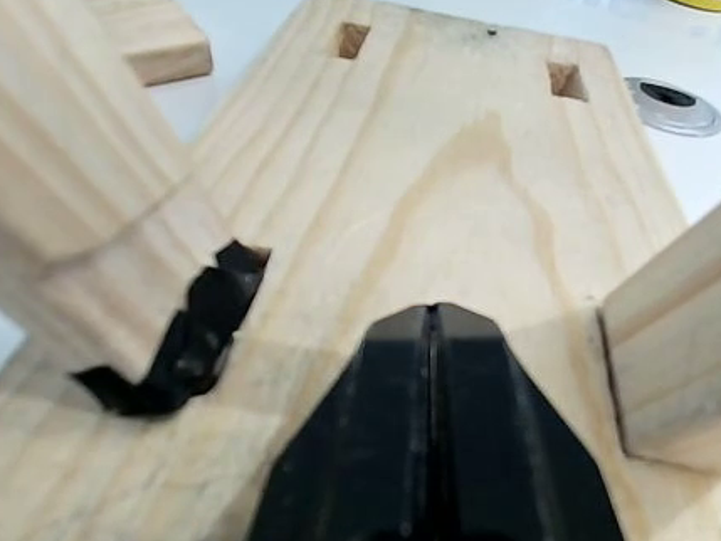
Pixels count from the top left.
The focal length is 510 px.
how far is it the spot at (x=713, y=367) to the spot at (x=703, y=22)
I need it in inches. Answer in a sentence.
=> The spot at (x=713, y=367) and the spot at (x=703, y=22) are 15.3 in apart.
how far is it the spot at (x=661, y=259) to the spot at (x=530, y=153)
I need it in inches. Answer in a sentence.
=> The spot at (x=661, y=259) and the spot at (x=530, y=153) are 2.7 in apart.
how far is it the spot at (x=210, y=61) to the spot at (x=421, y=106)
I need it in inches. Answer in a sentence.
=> The spot at (x=210, y=61) and the spot at (x=421, y=106) are 3.6 in apart.
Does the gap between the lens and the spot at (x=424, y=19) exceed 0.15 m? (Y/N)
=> Y
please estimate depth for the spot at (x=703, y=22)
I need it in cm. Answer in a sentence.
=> The distance between the lens and the spot at (x=703, y=22) is 35.4 cm.
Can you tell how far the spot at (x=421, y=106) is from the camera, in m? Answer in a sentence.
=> Seen from the camera, the spot at (x=421, y=106) lies at a depth of 0.168 m.
